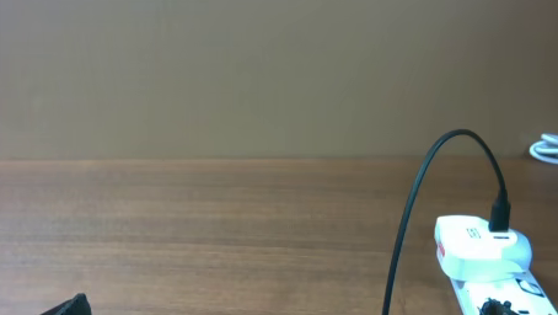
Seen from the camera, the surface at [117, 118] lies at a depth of 641 millimetres.
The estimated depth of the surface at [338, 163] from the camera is 609 millimetres.
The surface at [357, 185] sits 538 millimetres from the camera.
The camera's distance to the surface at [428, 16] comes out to 538 millimetres.
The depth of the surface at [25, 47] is 607 millimetres.
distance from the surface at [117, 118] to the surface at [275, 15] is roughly 299 millimetres
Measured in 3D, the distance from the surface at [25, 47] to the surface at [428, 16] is 587 millimetres.
